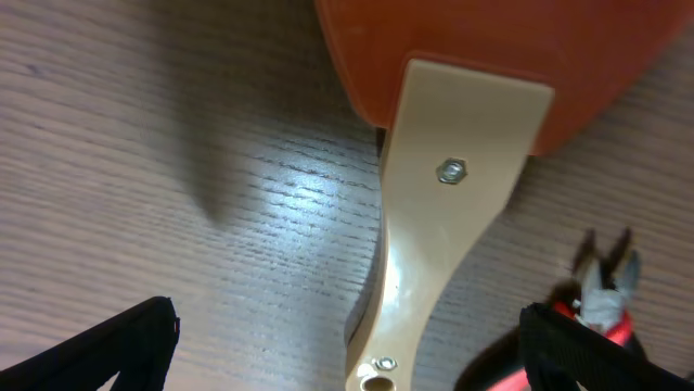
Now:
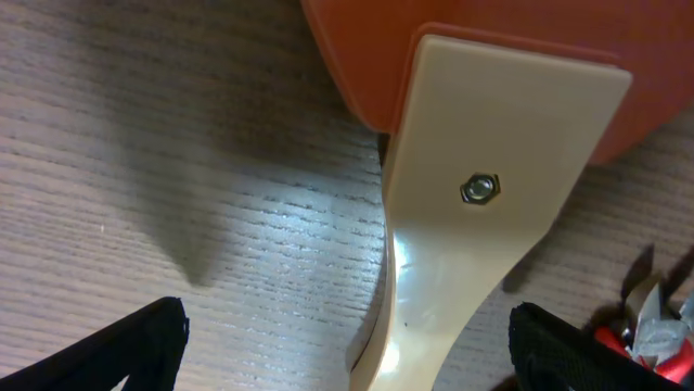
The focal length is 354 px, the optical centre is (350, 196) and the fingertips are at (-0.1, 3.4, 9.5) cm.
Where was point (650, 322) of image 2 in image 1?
[592, 292]
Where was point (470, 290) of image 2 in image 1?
[443, 265]
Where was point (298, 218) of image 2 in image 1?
[311, 201]
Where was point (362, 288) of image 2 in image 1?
[360, 264]
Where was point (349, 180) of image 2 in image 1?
[353, 169]
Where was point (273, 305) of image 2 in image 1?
[285, 279]
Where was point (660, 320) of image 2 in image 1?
[601, 291]
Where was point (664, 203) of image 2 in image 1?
[599, 193]
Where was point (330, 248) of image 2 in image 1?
[335, 227]
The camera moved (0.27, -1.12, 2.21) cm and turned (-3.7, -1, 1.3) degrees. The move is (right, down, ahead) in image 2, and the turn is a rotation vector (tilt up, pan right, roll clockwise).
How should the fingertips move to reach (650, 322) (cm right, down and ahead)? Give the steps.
In image 1: (592, 292)
Lens distortion: small
Without the rotation = (592, 292) rotated by (3.7, 1, -1.3) degrees = (599, 263)
Disparity in y = 263 - 322 = -59 px
Pixels from centre = 263 - 196 = 67 px
Depth = (focal length × move down - pixels from centre × move ahead) / disparity = (354 × (-1.12) - 67 × 2.21) / (-59) = (-396.48 - 148.07) / (-59) = -544.55 / (-59) = 9.2 cm
Right of the camera = (x - centre x) × depth / focal length = (650 - 350) × 9.2 / 354 = 7.8 cm
Down from the camera = (y - centre y) × depth / focal length = (322 - 196) × 9.2 / 354 = 3.3 cm
Offset = (right, down, depth) - fingertips = (7.8, 3.3, 9.2) - (-0.1, 3.4, 9.5) = (7.9, -0.1, -0.3) cm
Is that point where the fingertips would close? no
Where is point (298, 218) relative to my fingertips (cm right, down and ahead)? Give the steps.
In image 1: (311, 201)
Lens distortion: small
Without the rotation = (311, 201) rotated by (3.7, 1, -1.3) degrees = (317, 179)
Disparity in y = 179 - 218 = -39 px
Pixels from centre = 179 - 196 = -17 px
Depth = (focal length × move down - pixels from centre × move ahead) / disparity = (354 × (-1.12) - (-17) × 2.21) / (-39) = (-396.48 - (-37.57)) / (-39) = -358.91 / (-39) = 9.2 cm
Right of the camera = (x - centre x) × depth / focal length = (298 - 350) × 9.2 / 354 = -1.4 cm
Down from the camera = (y - centre y) × depth / focal length = (218 - 196) × 9.2 / 354 = 0.6 cm
Offset = (right, down, depth) - fingertips = (-1.4, 0.6, 9.2) - (-0.1, 3.4, 9.5) = (-1.3, -2.8, -0.3) cm
Is that point where the fingertips would close? no
